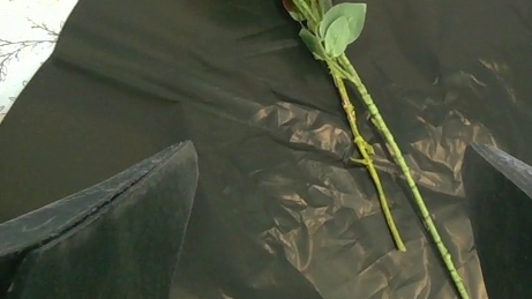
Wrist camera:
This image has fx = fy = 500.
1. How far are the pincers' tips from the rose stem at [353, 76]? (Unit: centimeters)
The rose stem at [353, 76] is 25.8cm away.
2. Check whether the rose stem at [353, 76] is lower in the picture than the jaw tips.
No.
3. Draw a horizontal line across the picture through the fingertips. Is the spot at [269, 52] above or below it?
In the picture, the spot at [269, 52] is above the fingertips.
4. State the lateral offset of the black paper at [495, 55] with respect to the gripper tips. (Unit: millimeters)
Roughly 157mm to the right.
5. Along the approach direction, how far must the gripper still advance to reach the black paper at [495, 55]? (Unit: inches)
Approximately 10.2in.
